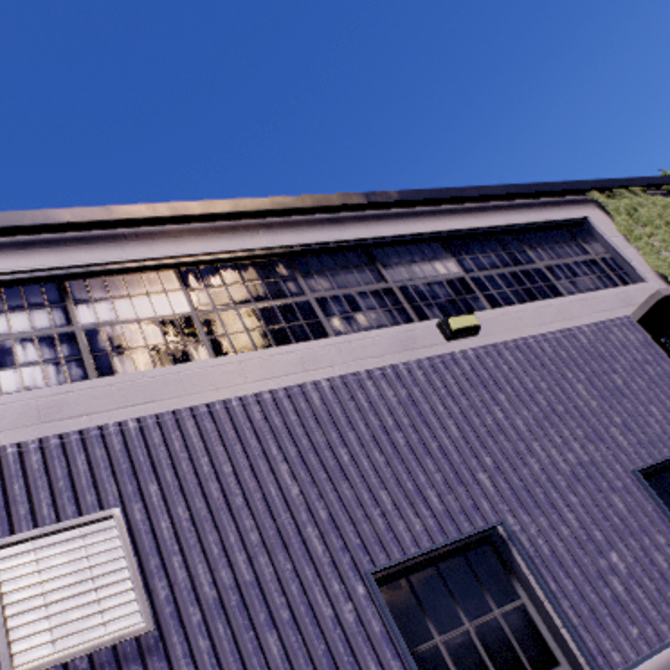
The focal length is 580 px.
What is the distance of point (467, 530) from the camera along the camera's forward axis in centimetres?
532

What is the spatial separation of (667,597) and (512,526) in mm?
1599

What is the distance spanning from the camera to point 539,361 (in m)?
7.27

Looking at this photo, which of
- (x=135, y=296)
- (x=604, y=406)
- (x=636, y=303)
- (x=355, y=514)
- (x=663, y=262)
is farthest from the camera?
(x=663, y=262)

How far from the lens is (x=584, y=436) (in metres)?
6.64

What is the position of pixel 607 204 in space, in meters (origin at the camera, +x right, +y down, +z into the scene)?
(4.46, -2.09, 10.32)

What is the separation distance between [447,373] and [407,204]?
3026 millimetres

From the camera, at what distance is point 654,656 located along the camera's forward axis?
5.08 metres

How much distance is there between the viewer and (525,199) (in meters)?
9.81

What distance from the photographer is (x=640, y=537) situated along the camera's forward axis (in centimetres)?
593

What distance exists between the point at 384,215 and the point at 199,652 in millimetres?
6153

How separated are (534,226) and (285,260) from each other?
4.33m

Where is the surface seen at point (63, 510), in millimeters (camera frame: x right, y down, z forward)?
(-2143, 1384, 4245)

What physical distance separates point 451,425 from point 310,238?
2983mm

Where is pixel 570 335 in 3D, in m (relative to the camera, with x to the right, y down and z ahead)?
(2.99, 0.05, 7.80)

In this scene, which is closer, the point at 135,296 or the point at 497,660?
the point at 497,660

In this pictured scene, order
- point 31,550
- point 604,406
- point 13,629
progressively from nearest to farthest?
1. point 13,629
2. point 31,550
3. point 604,406

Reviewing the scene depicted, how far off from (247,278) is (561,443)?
399 cm

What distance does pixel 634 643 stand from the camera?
5.09 meters

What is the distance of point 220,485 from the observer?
15.8 ft

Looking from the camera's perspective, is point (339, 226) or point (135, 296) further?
point (339, 226)

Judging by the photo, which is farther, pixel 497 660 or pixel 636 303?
pixel 636 303

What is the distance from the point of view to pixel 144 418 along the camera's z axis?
5018 mm
